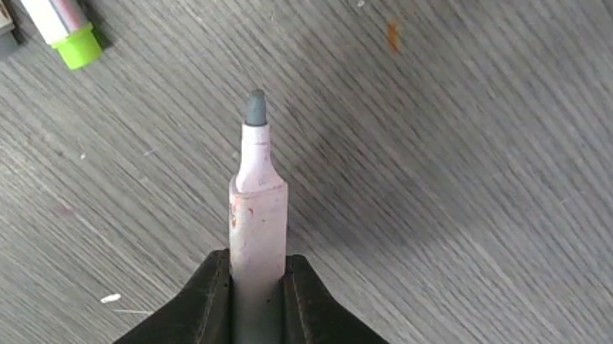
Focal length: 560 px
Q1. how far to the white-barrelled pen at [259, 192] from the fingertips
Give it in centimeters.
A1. Around 4 cm to the white-barrelled pen at [259, 192].

